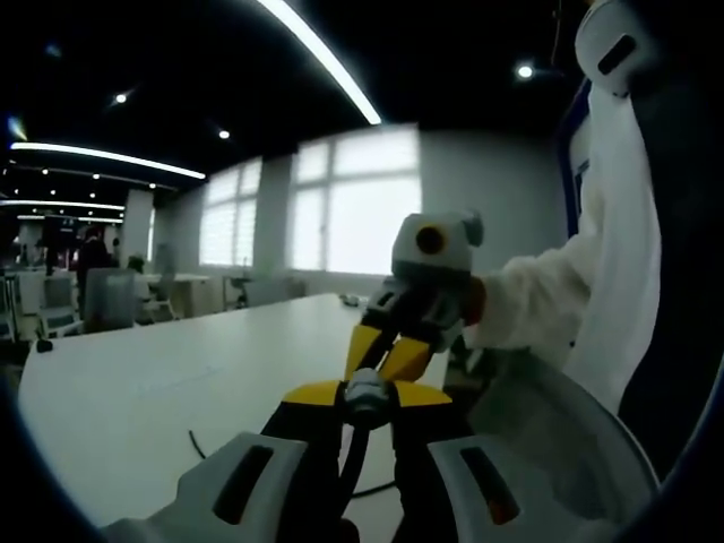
<question>The surface at (279, 204) to the surface at (209, 227), how far? Tell me briefly.</question>
<answer>~1.732 m</answer>
<question>Determine whether the gland near (368, 391) is positioned at a distance of less than 0.2 m from the camera. Write 1 for yes and 0 for no.</question>
<answer>1</answer>
<question>The surface at (322, 272) or the surface at (489, 151): which one is farther away from the camera? Tell me briefly.</question>
<answer>Looks like the surface at (322, 272).</answer>
<question>How far does the surface at (322, 272) sit from the gland near (368, 391)? Tell me briefly.</question>
<answer>Straight line: 2.738 m.</answer>
